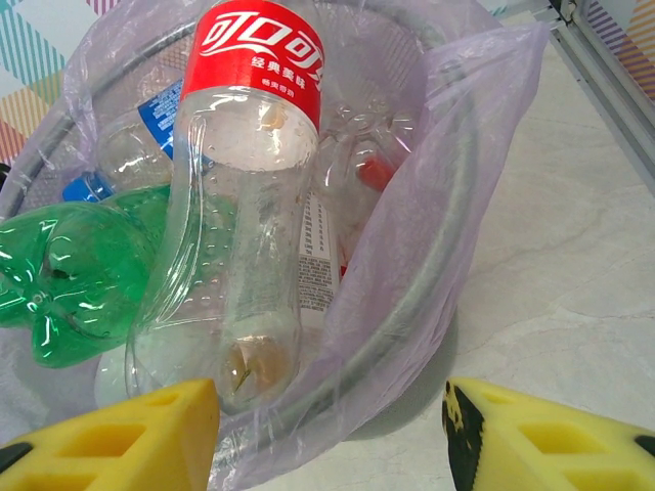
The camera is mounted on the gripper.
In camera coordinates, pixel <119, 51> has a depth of 24.9cm.
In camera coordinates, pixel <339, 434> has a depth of 12.3cm.
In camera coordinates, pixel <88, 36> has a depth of 23.9cm.
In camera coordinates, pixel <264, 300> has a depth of 14.7cm.
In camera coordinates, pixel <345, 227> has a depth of 23.0cm.
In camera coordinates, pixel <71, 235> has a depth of 14.5cm.
